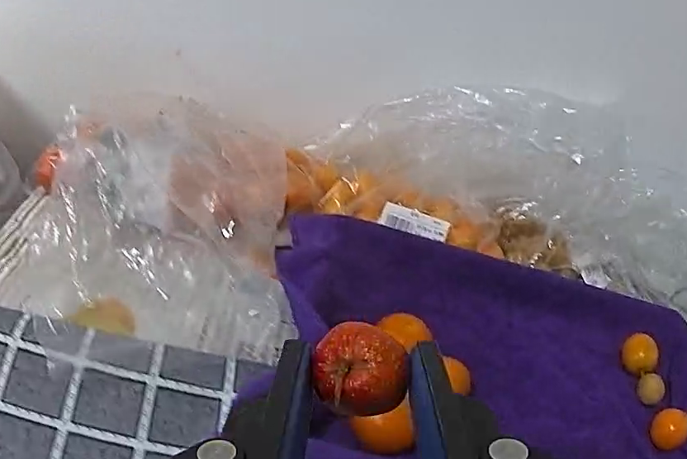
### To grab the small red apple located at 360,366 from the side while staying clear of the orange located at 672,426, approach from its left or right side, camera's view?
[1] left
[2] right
[1]

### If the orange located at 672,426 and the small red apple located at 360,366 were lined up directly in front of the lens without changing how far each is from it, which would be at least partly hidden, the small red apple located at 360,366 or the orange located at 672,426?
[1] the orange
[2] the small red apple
[1]

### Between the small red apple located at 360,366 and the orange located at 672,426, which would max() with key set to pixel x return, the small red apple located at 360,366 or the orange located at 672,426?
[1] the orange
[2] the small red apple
[1]

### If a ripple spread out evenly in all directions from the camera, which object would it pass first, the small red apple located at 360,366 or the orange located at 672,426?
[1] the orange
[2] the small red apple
[2]

